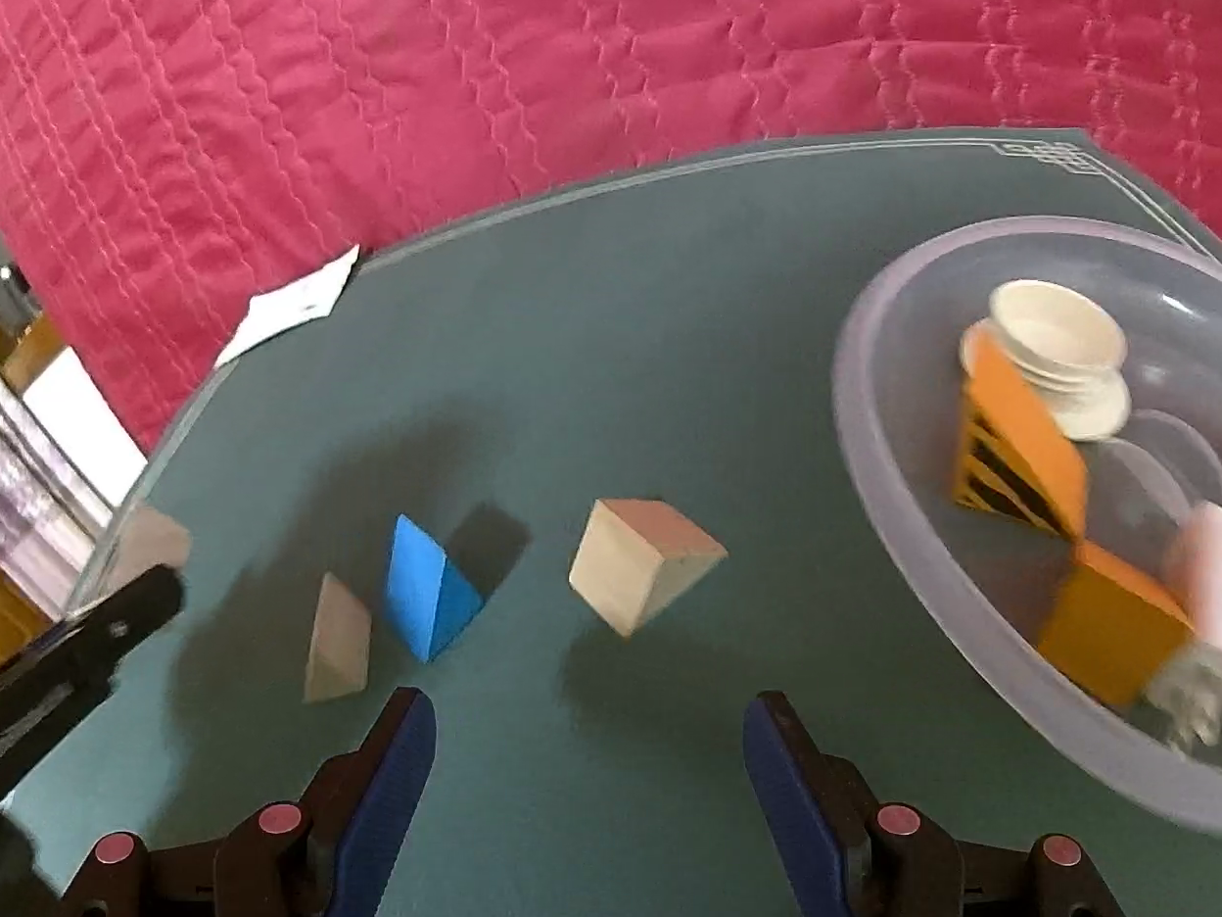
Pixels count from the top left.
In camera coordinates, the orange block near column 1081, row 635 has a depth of 4 inches.
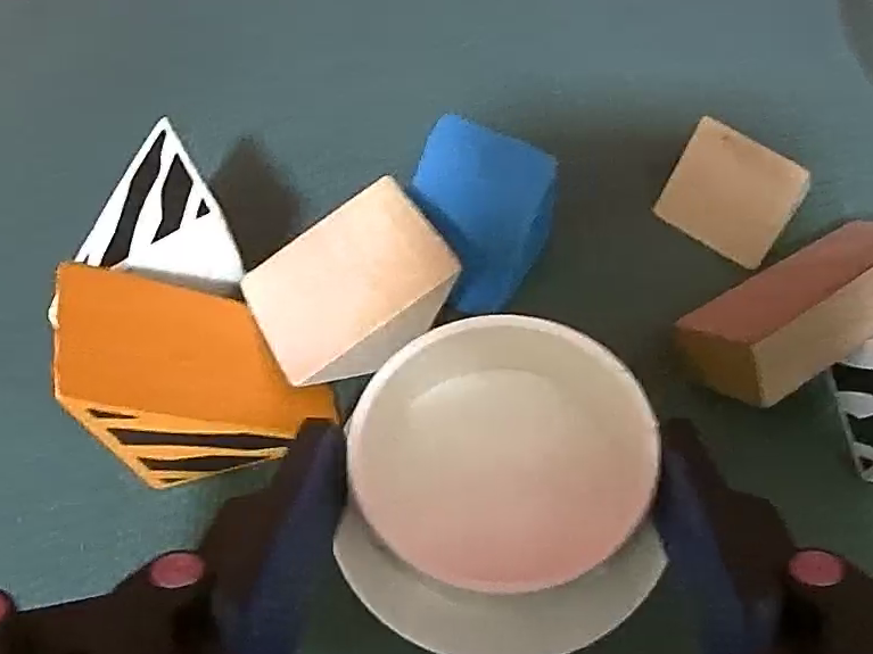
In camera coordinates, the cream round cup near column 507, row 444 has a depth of 4 inches.
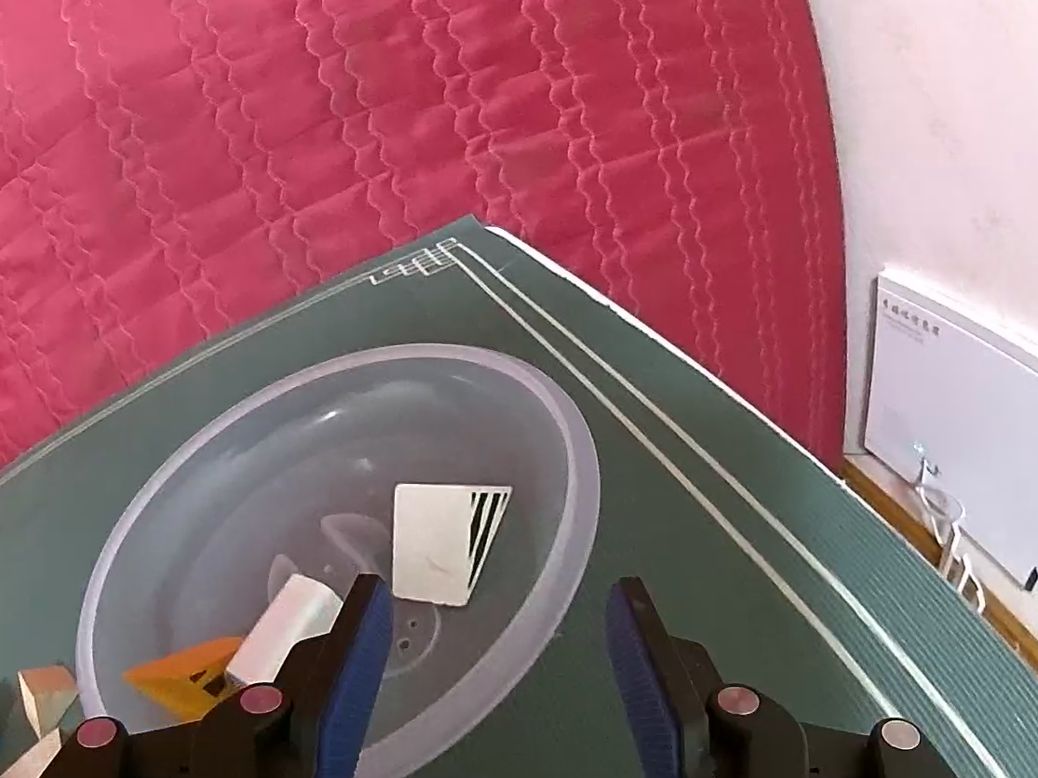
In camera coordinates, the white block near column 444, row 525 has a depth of 8 inches.
